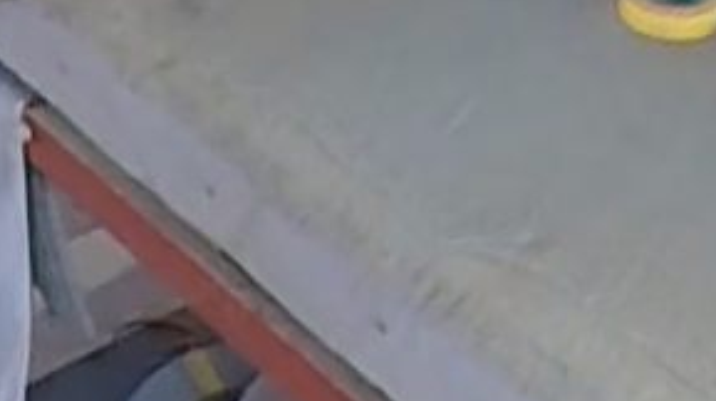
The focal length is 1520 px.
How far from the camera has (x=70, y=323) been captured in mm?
1529

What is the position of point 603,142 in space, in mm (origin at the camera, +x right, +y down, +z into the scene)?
(137, -33, 858)

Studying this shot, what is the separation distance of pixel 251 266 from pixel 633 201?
24.0 centimetres

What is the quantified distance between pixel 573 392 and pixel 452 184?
15.3 centimetres

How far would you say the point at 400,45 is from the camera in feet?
3.058

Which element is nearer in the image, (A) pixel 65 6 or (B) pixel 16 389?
(A) pixel 65 6

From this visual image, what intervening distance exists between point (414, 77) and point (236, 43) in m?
0.114

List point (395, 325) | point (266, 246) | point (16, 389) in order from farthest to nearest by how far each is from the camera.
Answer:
point (16, 389) > point (266, 246) > point (395, 325)

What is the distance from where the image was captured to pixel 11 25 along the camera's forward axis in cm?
99.9

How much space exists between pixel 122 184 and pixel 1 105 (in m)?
0.152

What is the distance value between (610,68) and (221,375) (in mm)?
674

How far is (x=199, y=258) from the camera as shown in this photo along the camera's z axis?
102.1 cm

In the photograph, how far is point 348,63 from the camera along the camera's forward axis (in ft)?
2.943

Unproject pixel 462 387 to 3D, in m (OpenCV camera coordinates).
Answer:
(0.052, 0.094, 0.772)

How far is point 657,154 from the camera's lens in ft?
2.803

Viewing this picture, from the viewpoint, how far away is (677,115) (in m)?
0.893

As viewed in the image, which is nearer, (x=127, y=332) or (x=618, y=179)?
(x=618, y=179)

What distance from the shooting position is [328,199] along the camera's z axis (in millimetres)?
838

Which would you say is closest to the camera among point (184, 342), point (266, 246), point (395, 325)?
point (395, 325)

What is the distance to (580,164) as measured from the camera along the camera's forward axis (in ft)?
2.760

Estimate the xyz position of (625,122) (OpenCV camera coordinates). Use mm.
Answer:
(152, -45, 878)

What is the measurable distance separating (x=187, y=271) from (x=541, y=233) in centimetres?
33.5

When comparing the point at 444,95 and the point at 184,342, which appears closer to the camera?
the point at 444,95
